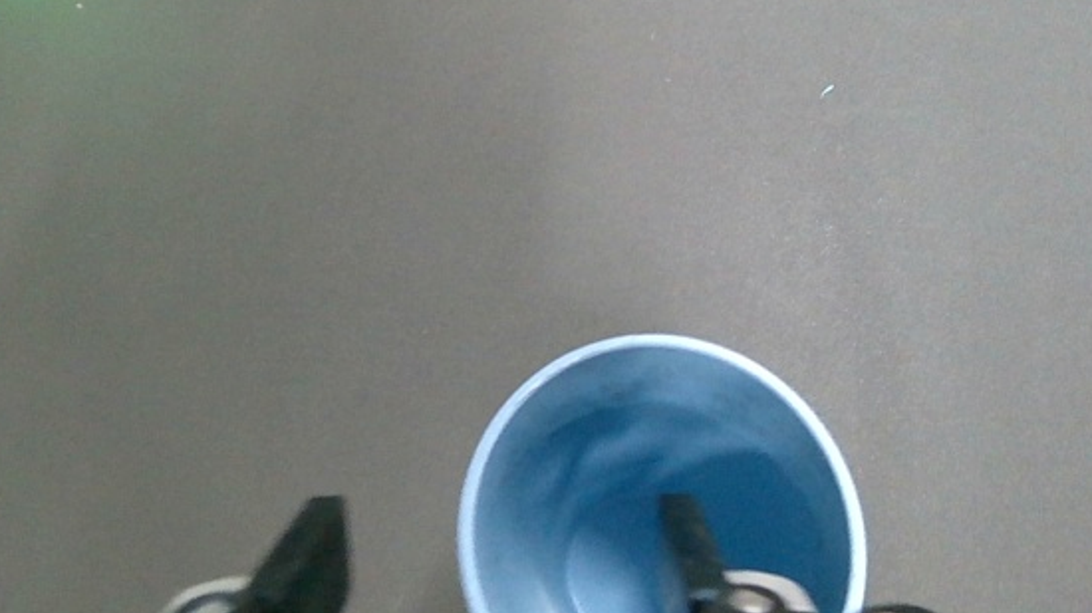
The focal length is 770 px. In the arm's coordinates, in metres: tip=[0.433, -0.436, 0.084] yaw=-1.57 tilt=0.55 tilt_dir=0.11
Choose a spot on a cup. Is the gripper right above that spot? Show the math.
Cup: pixel (632, 421)
Going straight down, the gripper lands at: (508, 566)
Gap right in the picture ~ 0.030 m
Gap up in the picture ~ 0.036 m
Picture right, in the arm's axes = (cos(yaw), sin(yaw)) = (cos(-1.57), sin(-1.57)) = (0.001, -1.000)
Picture up, in the arm's axes = (-sin(yaw), cos(yaw)) = (1.000, 0.001)
Move = gap right * picture right + gap up * picture up = 0.030 * (0.001, -1.000) + 0.036 * (1.000, 0.001) = (0.036, -0.030) m
New position = tip + move = (0.433, -0.436) + (0.036, -0.030) = (0.469, -0.466) m
Distance to move = sqrt(0.036**2 + (-0.030)**2) = 0.047 m
Lined up (within 0.02 m)? 0.047 >= 0.02, so no
